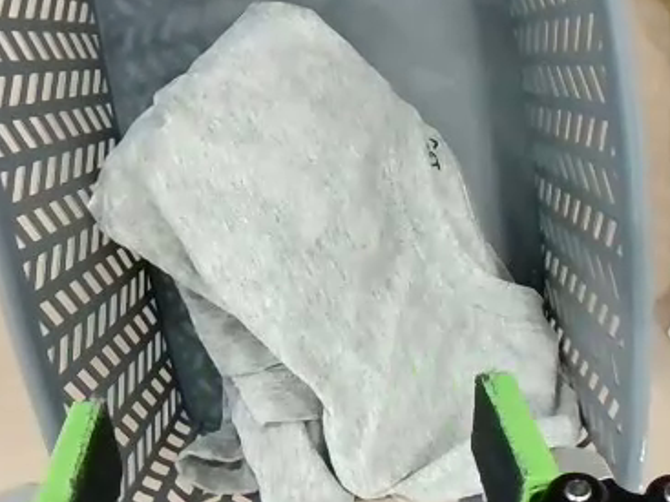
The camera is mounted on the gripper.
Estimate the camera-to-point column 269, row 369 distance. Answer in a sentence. Point column 269, row 369 has a depth from the camera of 0.274 metres.
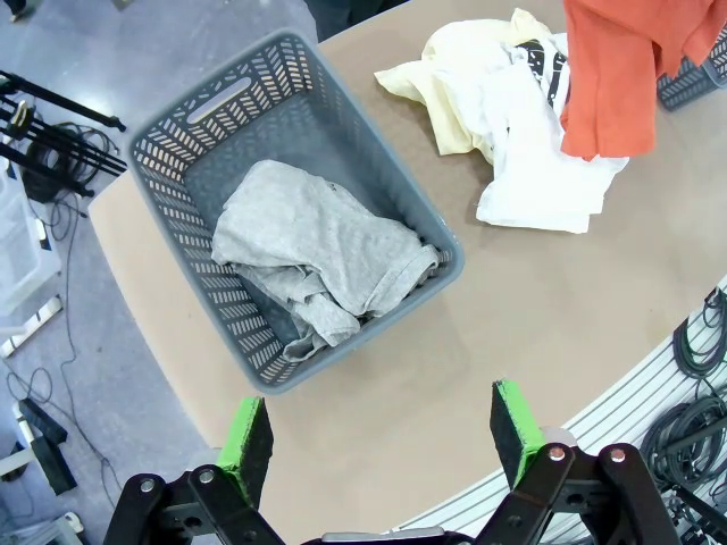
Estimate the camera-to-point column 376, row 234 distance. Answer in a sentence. Point column 376, row 234 has a depth from the camera of 0.425 metres.
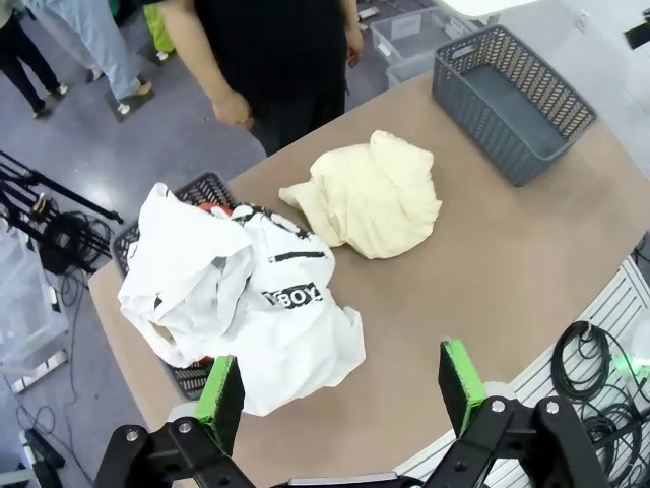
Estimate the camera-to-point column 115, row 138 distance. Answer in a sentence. Point column 115, row 138 has a depth from the camera of 1.875 metres.
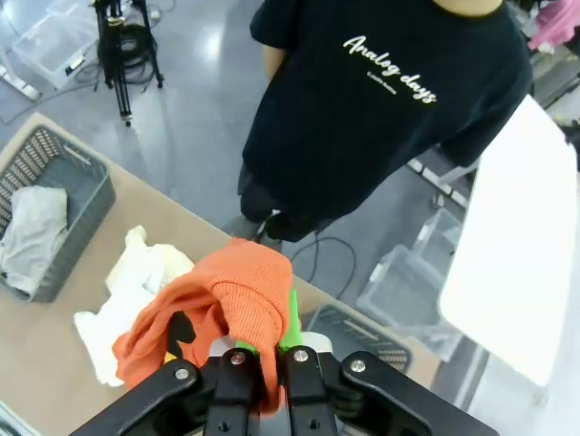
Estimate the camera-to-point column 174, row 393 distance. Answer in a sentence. Point column 174, row 393 has a depth from the camera of 0.085 metres.
